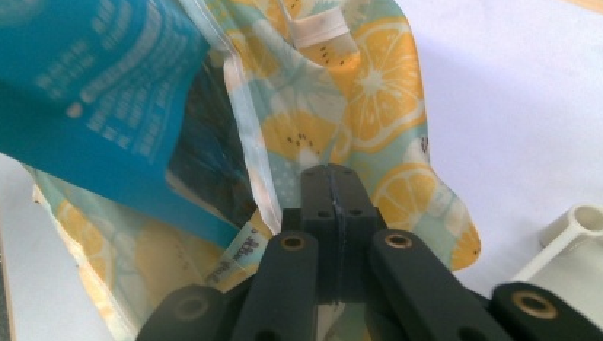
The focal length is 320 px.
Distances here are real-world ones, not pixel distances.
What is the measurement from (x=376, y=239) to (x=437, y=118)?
194 mm

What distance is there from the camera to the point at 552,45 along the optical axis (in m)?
0.243

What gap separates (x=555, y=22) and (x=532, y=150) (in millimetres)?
123

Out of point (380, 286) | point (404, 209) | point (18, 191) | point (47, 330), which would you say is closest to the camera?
point (380, 286)

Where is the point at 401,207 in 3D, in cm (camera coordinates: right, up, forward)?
(3.5, -1.3, 11.2)

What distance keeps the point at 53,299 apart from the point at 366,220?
288 mm

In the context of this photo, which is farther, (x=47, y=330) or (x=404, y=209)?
(x=47, y=330)

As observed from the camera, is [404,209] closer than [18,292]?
Yes

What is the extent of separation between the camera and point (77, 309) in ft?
0.783

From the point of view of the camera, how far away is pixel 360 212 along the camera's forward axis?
83 mm

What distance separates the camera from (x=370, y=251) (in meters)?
0.072

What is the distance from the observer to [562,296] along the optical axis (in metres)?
0.168

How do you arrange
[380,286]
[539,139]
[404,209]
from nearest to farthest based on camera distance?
1. [380,286]
2. [404,209]
3. [539,139]

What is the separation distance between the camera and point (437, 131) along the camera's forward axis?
23.3cm

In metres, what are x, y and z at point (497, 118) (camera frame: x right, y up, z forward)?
(0.140, 0.037, 0.226)

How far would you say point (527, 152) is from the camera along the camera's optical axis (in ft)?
0.689

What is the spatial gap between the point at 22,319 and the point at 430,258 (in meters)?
0.324

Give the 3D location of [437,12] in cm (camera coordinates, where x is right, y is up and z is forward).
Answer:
(12.3, 14.3, 28.7)

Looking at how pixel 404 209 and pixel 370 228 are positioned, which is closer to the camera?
pixel 370 228

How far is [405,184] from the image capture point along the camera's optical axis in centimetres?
11.2

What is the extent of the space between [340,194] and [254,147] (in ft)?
0.094

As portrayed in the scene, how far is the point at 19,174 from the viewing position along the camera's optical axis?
32.3 centimetres
